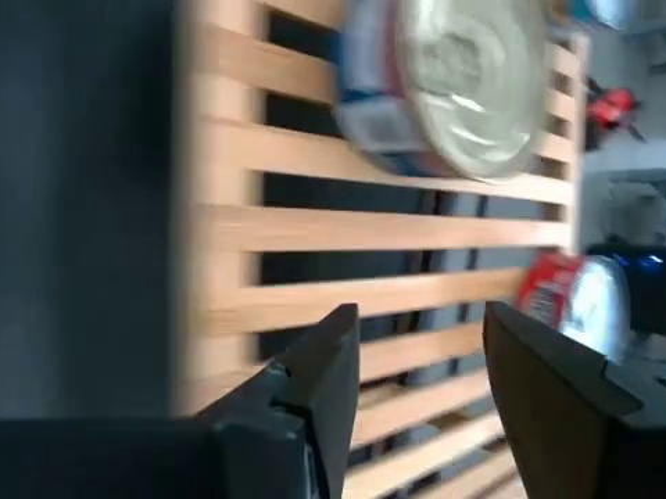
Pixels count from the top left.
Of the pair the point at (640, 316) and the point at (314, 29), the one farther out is the point at (640, 316).
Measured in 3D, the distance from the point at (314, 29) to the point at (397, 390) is 15.2cm.
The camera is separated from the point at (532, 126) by 17.3cm.
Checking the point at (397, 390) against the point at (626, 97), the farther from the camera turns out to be the point at (626, 97).
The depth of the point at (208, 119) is 14.1cm.
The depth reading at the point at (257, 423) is 5.8cm.
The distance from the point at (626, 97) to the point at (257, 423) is 223.3cm.
